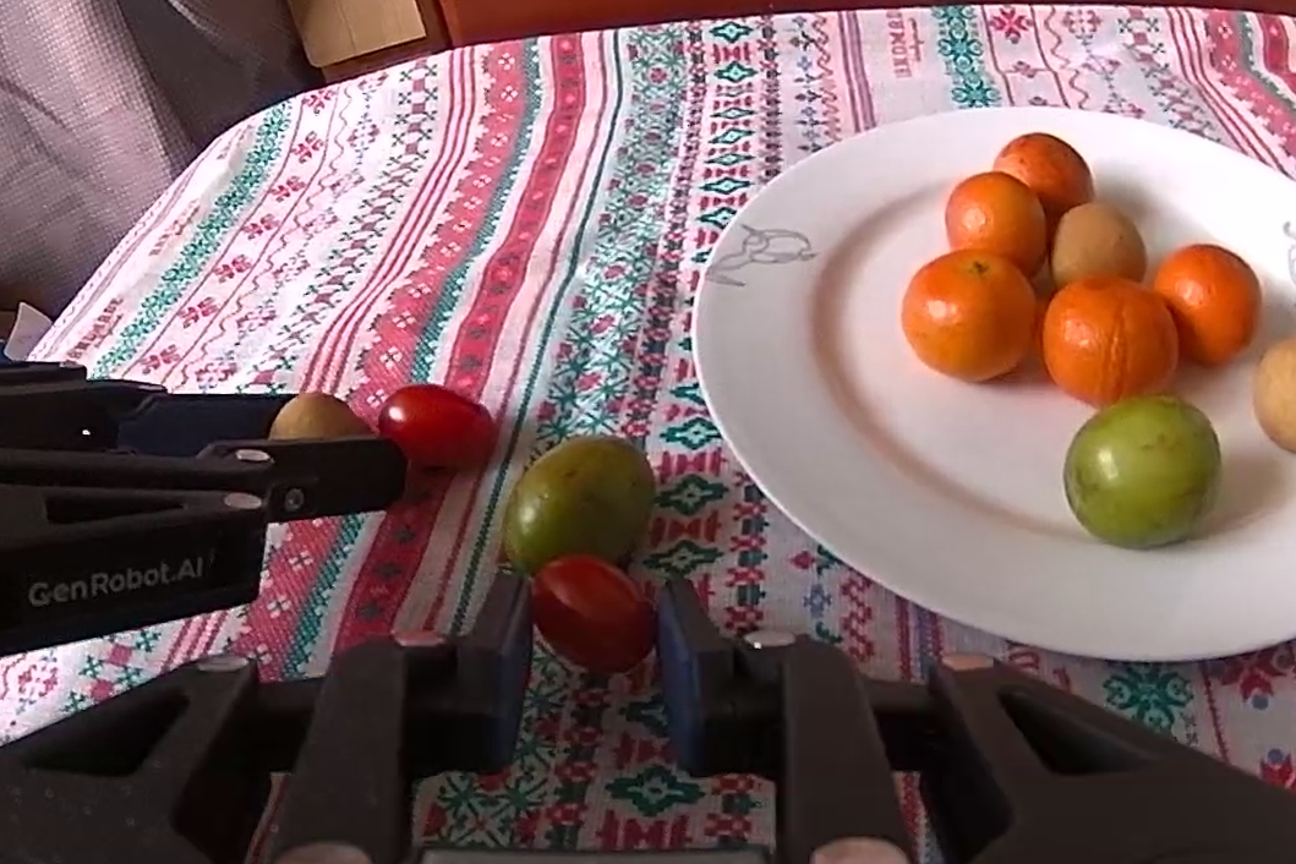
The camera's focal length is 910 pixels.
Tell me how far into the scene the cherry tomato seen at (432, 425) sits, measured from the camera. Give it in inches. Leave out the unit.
8.7
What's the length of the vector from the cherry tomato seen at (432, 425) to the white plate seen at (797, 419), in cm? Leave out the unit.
8.7
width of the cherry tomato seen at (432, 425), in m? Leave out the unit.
0.029
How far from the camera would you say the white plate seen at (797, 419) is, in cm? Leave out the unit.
20.0
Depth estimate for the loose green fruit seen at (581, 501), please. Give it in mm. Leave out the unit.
185
